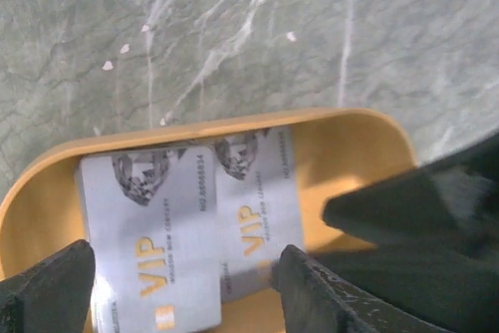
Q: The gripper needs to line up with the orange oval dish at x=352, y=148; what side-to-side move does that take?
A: Right 85 mm
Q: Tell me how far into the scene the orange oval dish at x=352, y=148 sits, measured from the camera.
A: 229 mm
